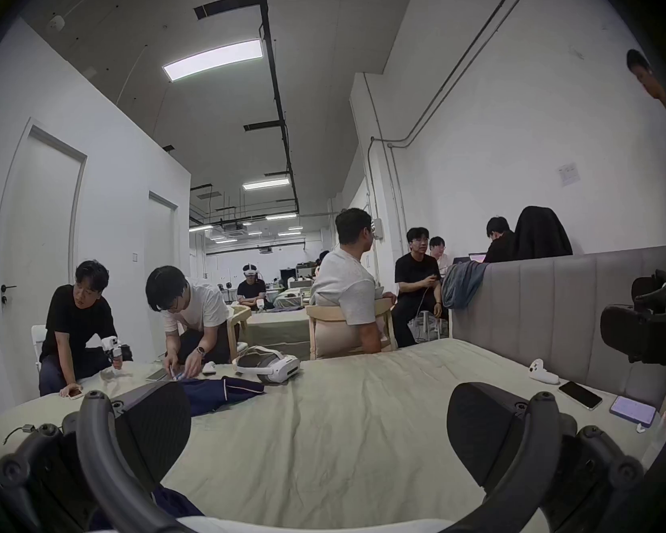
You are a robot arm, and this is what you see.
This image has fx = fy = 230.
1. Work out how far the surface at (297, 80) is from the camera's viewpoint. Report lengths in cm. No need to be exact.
396 cm
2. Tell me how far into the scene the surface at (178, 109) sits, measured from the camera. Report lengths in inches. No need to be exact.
146 in
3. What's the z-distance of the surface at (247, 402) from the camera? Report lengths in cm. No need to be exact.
63 cm
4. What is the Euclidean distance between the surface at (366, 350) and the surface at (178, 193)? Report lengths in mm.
3825 mm
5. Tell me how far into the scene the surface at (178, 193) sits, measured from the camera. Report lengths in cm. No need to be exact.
315 cm
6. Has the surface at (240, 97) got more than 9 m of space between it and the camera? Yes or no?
No
